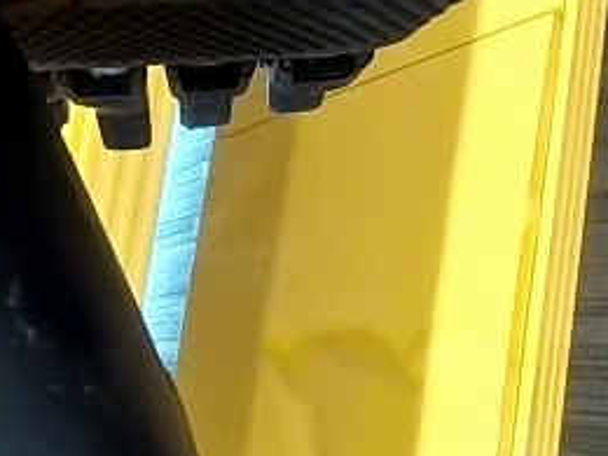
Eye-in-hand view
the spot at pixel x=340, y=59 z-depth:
102 mm.
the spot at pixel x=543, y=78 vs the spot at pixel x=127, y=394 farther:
The spot at pixel x=543, y=78.
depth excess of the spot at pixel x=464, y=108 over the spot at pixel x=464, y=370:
84 mm.
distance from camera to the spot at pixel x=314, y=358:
687 mm.
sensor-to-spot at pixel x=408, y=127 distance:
685 mm.
